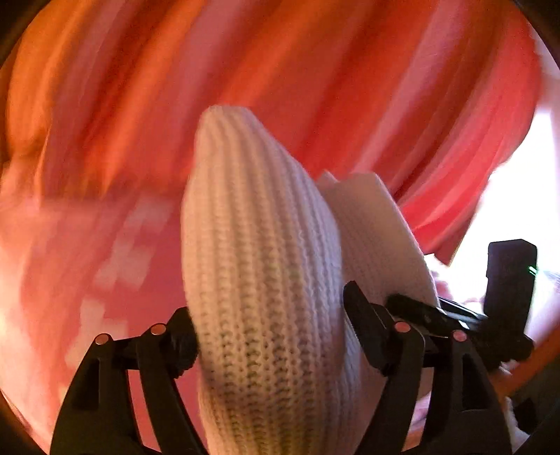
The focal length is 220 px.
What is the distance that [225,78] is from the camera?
0.956 ft

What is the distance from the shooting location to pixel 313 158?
1.420 ft

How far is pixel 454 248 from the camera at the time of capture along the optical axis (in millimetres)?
769

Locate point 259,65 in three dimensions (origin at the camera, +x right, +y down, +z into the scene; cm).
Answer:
(-3.0, -26.6, 28.4)

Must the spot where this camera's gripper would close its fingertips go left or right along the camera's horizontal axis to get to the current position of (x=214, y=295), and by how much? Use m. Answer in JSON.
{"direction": "left", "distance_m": 0.026}

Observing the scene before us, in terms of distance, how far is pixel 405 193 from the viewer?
538 mm

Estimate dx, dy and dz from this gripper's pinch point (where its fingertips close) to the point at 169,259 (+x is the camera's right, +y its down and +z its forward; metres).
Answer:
(-0.210, 0.028, 0.247)

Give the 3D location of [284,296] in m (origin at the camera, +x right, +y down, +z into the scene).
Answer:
(0.002, 0.028, 0.084)

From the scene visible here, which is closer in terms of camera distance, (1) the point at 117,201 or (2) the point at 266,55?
(2) the point at 266,55

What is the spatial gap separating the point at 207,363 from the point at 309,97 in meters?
0.409

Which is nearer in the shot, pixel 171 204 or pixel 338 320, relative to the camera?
pixel 338 320

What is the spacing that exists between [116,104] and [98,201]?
22.7 centimetres

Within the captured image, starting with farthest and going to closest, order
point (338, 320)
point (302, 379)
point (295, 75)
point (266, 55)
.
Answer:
point (295, 75) > point (266, 55) > point (338, 320) > point (302, 379)

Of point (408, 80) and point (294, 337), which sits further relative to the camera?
point (408, 80)

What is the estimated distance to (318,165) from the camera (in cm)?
43.1

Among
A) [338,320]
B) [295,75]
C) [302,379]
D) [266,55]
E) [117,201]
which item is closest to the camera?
[302,379]

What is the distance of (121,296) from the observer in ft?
0.888

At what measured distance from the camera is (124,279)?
0.968 ft

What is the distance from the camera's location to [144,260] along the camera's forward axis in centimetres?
34.5

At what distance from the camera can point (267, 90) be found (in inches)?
12.59

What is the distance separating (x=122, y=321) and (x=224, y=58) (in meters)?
0.442

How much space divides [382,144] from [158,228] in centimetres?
52.5

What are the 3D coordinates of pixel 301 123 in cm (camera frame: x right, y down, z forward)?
(4.5, -19.8, 38.1)

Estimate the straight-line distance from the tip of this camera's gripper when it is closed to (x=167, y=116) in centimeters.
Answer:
33.5

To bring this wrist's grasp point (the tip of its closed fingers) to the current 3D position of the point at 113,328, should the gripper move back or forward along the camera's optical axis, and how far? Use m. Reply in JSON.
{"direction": "forward", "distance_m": 0.093}

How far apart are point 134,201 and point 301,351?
19.25 inches

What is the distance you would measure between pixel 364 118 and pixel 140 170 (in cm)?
44.6
